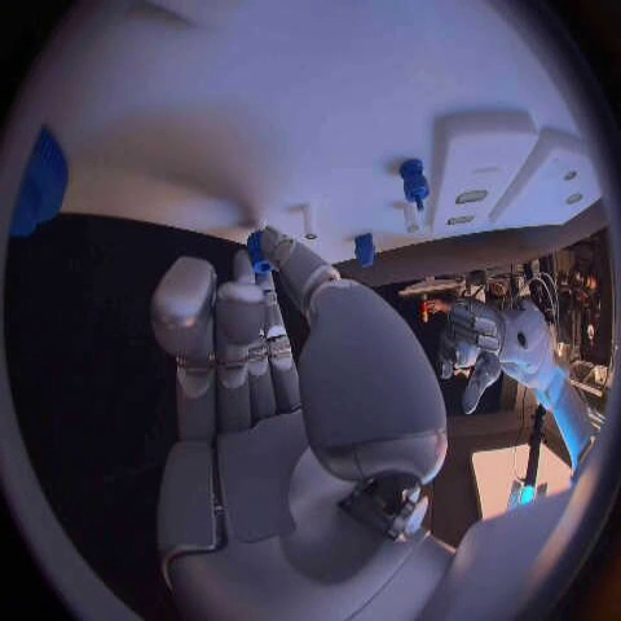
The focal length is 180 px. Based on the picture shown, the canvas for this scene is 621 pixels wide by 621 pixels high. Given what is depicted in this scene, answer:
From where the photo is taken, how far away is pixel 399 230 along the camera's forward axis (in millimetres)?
158

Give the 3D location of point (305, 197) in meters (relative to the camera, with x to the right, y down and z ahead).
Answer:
(0.000, -0.058, 0.103)

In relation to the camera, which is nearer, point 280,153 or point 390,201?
point 280,153

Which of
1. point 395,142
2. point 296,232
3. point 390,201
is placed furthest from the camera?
point 296,232

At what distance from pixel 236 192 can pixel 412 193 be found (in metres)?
0.099

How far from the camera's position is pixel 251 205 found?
0.103 metres

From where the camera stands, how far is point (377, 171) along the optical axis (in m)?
0.080

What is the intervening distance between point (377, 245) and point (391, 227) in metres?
0.046

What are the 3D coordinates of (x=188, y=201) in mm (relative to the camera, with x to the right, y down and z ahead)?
(-72, -53, 84)

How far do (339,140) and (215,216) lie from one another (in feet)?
0.299

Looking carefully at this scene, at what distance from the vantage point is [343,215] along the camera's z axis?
0.419 feet

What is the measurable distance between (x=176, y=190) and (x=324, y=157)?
0.268ft

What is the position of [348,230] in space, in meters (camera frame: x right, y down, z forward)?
(0.041, -0.061, 0.157)

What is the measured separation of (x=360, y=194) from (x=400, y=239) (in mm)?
107

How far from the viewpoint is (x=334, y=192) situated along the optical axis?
99 mm

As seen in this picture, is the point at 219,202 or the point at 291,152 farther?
the point at 219,202

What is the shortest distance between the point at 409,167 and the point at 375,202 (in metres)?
0.039

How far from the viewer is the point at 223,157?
6.3cm

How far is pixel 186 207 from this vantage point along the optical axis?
3.50 inches

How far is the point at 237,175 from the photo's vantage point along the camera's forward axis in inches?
2.99

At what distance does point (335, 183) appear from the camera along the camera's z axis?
9.1 cm

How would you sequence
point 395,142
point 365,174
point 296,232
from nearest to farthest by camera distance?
point 395,142, point 365,174, point 296,232

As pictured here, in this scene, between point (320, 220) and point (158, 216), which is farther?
point (320, 220)
